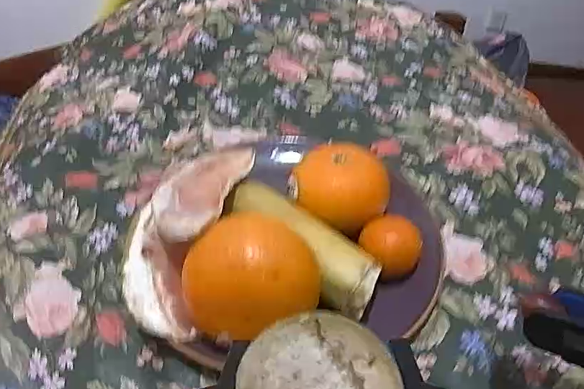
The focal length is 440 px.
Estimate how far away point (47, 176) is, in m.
0.30
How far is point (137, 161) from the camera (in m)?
0.35
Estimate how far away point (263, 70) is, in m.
0.44
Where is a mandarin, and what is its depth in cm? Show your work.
Pixel: (251, 274)
Opposite edges: (186, 302), (306, 244)
Apparent size = sqrt((306 - 186)**2 + (302 - 244)**2) = 133 px
Actual size ~ 6.2 cm
Depth = focal length * actual size / apparent size = 440 * 6.2 / 133 = 20.5 cm
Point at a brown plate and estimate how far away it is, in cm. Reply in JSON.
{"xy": [400, 310], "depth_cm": 24.3}
